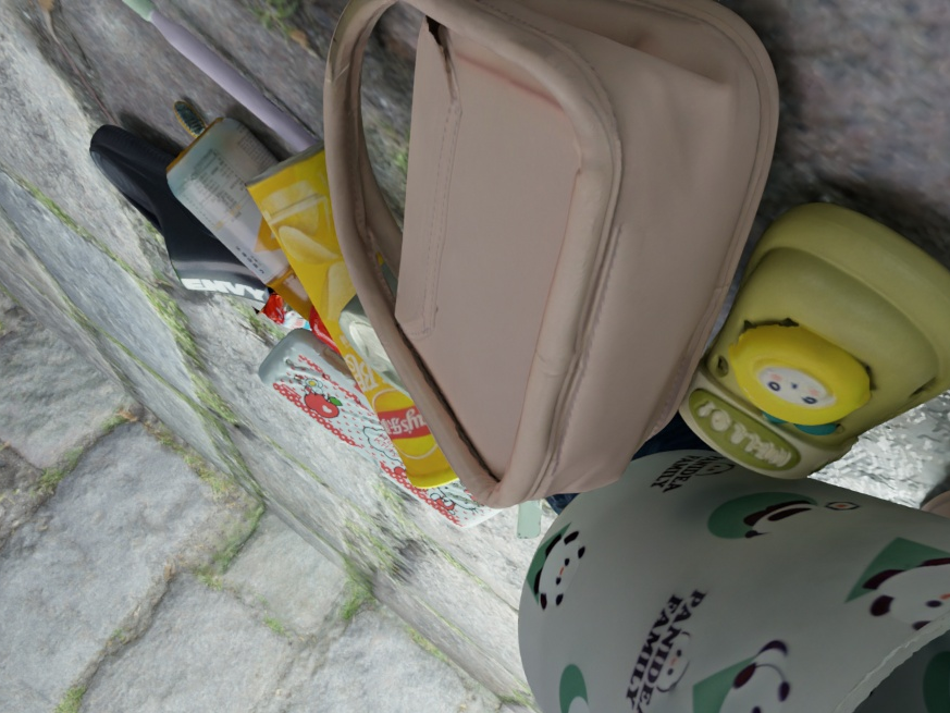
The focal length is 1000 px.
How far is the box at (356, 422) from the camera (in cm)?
69.1
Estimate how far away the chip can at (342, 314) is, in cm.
60.4
